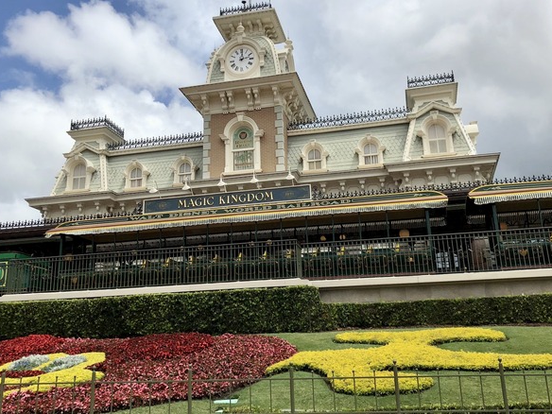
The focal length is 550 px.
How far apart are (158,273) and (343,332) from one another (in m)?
6.84

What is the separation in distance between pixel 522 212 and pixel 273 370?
45.0ft

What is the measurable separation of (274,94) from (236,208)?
1237cm

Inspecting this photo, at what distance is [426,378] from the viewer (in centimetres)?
959

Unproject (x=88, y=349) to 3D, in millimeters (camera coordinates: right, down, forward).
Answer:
(-4948, 3749, 14527)

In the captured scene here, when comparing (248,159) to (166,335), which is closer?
(166,335)

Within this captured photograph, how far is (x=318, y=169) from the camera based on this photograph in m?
30.9

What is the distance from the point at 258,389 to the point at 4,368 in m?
6.74

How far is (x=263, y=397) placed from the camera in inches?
378

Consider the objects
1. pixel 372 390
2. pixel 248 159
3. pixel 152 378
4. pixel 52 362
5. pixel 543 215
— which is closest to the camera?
pixel 372 390

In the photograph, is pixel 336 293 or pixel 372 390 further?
pixel 336 293

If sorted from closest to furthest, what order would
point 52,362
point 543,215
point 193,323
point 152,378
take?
point 152,378, point 52,362, point 193,323, point 543,215

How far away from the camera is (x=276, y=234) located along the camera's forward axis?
2199 cm

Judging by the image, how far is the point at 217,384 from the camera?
33.5 feet

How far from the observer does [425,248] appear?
17.9 metres

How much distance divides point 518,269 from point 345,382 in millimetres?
8969

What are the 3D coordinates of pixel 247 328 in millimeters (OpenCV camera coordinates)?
(-829, 3481, 15893)

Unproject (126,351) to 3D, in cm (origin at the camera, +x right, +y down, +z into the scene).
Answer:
(-375, 360, 1379)

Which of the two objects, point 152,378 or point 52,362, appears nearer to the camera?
point 152,378

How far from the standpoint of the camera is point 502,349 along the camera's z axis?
470 inches

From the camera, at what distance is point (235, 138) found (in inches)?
1242

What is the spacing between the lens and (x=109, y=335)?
16.7 metres

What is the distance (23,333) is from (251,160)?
1657 centimetres
